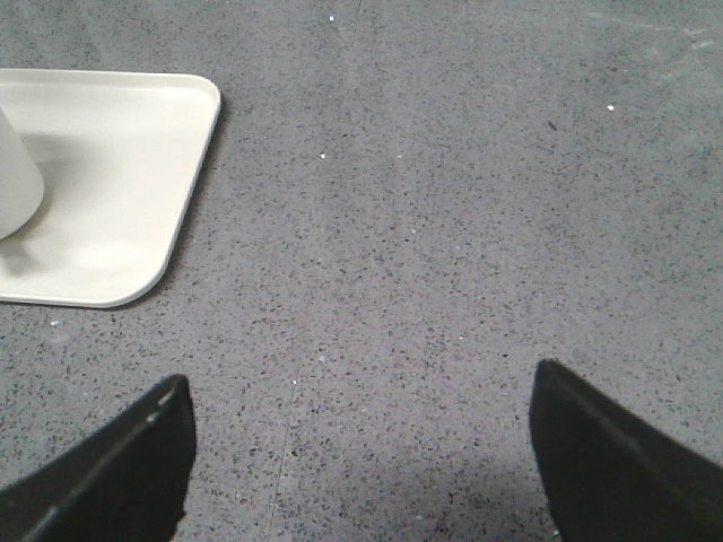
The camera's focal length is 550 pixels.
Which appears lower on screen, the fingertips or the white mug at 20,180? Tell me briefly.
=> The fingertips are lower in the image.
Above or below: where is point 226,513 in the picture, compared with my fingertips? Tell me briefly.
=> In the picture, point 226,513 is below the fingertips.
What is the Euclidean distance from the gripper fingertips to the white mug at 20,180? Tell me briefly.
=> The white mug at 20,180 sits 34.3 centimetres from the gripper's fingertips.
